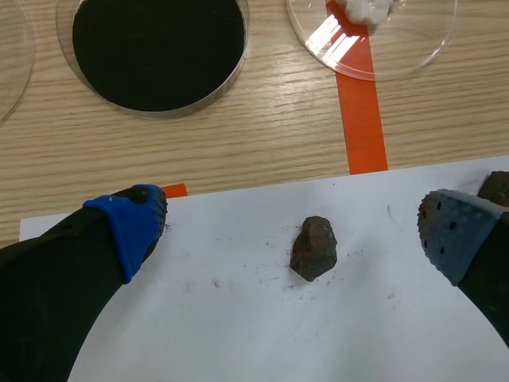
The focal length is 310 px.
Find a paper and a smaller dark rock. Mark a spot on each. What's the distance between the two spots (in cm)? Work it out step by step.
Paper: pixel (215, 308), depth ≈ 15.0 cm
Smaller dark rock: pixel (313, 252), depth ≈ 13.1 cm
Difference across the image ≈ 5.3 cm
Depth difference = 15.0 − 13.1 = 1.9 cm
Distance = √(difference across the image² + depth difference²) = √(5.3² + 1.9²) = 5.6 cm
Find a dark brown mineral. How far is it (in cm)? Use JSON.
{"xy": [494, 190], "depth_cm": 15.0}
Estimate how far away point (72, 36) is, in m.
0.15
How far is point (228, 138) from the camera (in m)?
0.15
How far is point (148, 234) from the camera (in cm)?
10.4
